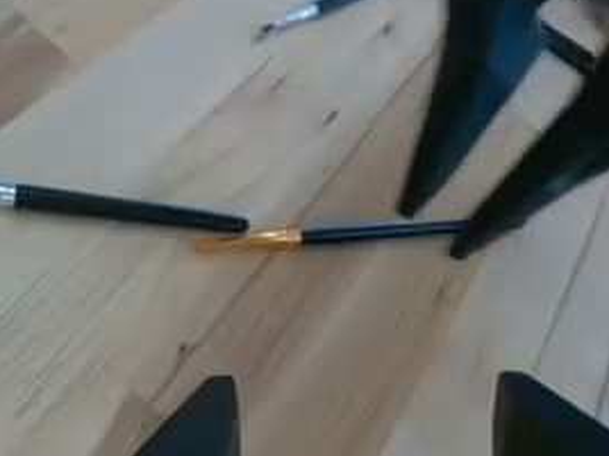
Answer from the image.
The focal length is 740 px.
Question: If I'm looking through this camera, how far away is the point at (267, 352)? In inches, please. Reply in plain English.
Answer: The distance between the lens and the point at (267, 352) is 10.2 in.

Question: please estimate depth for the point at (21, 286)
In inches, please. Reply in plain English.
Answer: By my estimate, the point at (21, 286) is 9.0 in from the camera.

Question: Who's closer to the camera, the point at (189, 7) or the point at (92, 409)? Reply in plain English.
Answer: Of the point at (189, 7) and the point at (92, 409), the lower depth value goes to the point at (92, 409).

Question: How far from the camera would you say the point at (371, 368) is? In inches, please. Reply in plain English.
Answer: The z-distance from the camera to the point at (371, 368) is 11.0 in.

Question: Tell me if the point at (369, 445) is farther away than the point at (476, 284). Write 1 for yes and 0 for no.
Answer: 0

